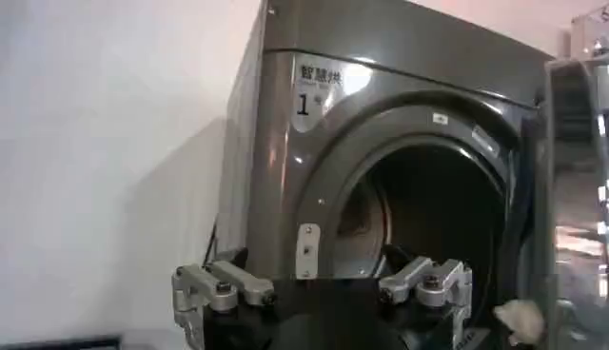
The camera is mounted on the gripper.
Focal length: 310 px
Comparing pixel x=481, y=53 and pixel x=319, y=15, the smaller distance from the camera belongs to pixel x=319, y=15.
The distance from the camera to pixel x=35, y=245 is 91.9 centimeters.
Taking depth into account, pixel x=268, y=107 and pixel x=416, y=19 are 31.2 centimeters apart.
Comparing how far pixel x=48, y=106 and pixel x=396, y=26 are from the camera, the farther is pixel x=48, y=106.
Between pixel x=268, y=107 and pixel x=416, y=19, the lens is nearest to pixel x=268, y=107.
